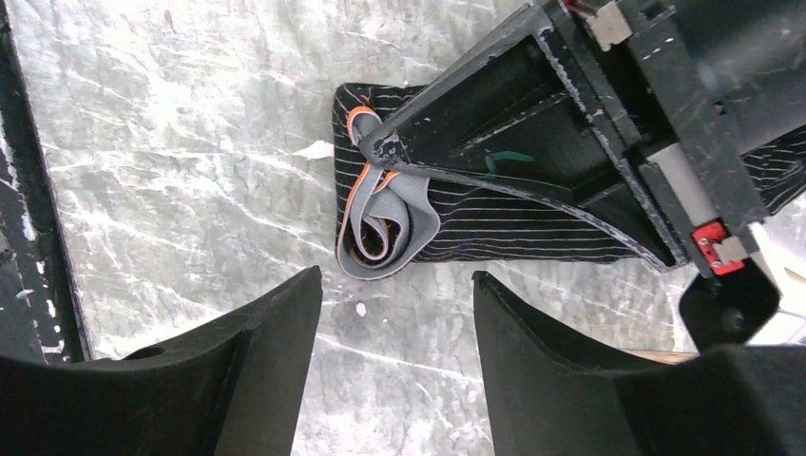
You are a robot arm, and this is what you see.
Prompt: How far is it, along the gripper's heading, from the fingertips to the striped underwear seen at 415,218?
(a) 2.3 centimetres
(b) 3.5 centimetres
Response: (b) 3.5 centimetres

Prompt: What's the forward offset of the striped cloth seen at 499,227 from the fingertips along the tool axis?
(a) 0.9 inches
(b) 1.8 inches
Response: (b) 1.8 inches

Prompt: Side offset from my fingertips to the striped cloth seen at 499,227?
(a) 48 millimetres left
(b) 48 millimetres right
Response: (b) 48 millimetres right

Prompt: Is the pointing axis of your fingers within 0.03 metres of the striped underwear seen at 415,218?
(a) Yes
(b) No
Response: (a) Yes

